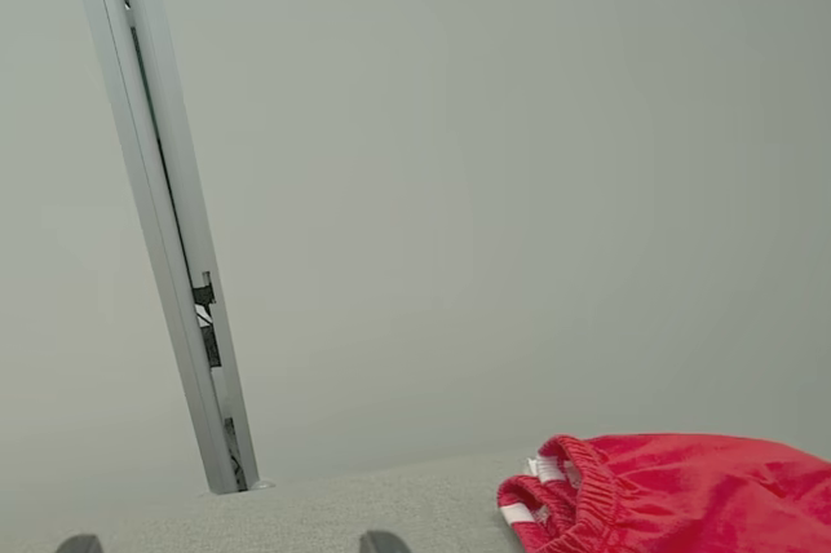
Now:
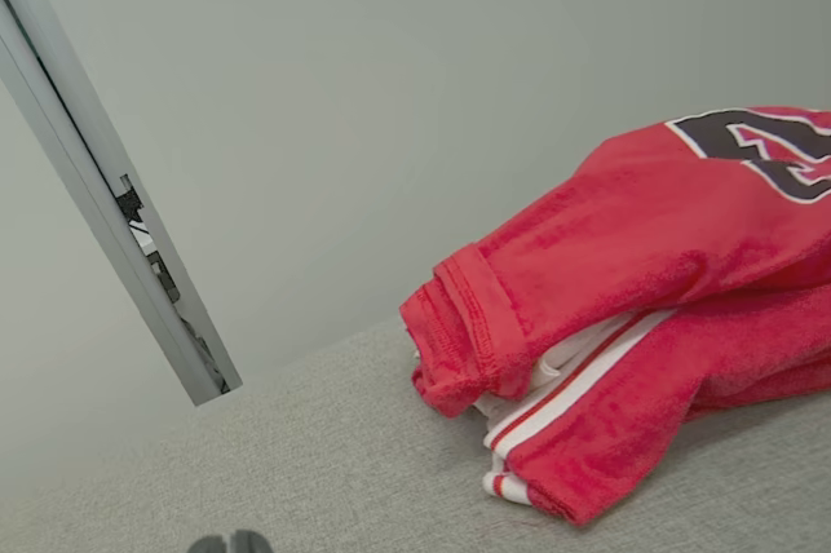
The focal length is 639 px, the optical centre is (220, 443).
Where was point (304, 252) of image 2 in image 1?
[344, 379]
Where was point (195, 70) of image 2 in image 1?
[293, 201]
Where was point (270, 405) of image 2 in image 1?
[295, 517]
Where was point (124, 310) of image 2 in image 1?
[167, 385]
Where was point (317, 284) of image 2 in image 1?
[348, 410]
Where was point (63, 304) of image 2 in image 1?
[114, 364]
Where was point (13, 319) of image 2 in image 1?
[64, 365]
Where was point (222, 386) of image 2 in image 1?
[236, 478]
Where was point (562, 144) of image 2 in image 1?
[596, 349]
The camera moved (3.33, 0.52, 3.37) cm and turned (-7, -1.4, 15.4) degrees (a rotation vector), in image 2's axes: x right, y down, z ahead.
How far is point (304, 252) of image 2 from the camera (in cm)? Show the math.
Same point in image 1: (344, 379)
Lens distortion: small
Corrected for the turn = (344, 379) rotated by (7, 1.4, -15.4) degrees = (330, 265)
Disparity in x = 330 - 304 = 26 px
Pixels from centre = 330 - 220 = 110 px
Depth = (focal length * move right - pixels from centre * move ahead) / disparity = (639 * 3.33 - 110 * 3.37) / 26 = (2127.87 - 370.7) / 26 = 1757.17 / 26 = 67.6 cm
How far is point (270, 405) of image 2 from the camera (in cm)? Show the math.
Same point in image 1: (295, 517)
Lens distortion: small
Corrected for the turn = (295, 517) rotated by (7, 1.4, -15.4) degrees = (317, 415)
Disparity in x = 317 - 270 = 47 px
Pixels from centre = 317 - 220 = 97 px
Depth = (focal length * move right - pixels from centre * move ahead) / disparity = (639 * 3.33 - 97 * 3.37) / 47 = (2127.87 - 326.89) / 47 = 1800.98 / 47 = 38.3 cm
